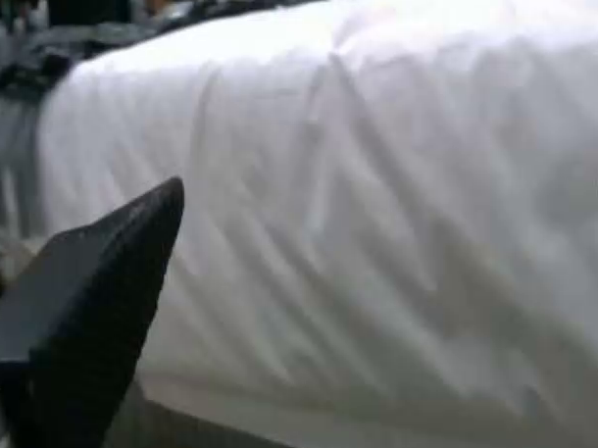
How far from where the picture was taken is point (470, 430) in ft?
1.209

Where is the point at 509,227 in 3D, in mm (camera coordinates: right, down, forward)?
(140, 2, 305)

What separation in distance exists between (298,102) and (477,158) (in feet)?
0.506

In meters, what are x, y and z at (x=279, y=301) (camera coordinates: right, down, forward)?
(-0.016, 0.051, 0.435)

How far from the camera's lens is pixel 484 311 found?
1.075ft

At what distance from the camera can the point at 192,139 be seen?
1.525 ft

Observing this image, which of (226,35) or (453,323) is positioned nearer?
(453,323)

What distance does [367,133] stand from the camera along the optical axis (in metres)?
0.361

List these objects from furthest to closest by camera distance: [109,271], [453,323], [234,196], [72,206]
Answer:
[72,206], [234,196], [453,323], [109,271]

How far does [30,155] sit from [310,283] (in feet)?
1.332

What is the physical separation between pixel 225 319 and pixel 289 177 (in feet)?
0.457

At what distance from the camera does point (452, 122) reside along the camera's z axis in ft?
1.057

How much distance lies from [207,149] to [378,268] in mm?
188

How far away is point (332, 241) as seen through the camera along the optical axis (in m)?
0.388

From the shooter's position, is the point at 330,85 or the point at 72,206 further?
the point at 72,206

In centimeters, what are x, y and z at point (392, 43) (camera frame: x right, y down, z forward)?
(7.2, -10.5, 35.8)

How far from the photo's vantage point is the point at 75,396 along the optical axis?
0.084 m

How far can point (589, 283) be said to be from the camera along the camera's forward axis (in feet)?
0.925

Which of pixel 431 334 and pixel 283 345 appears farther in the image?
pixel 283 345

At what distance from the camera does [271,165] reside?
41.6cm

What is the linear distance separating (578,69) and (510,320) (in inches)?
5.23

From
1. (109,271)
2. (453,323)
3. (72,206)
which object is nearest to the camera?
(109,271)

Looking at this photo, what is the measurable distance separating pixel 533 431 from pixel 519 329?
0.065 metres
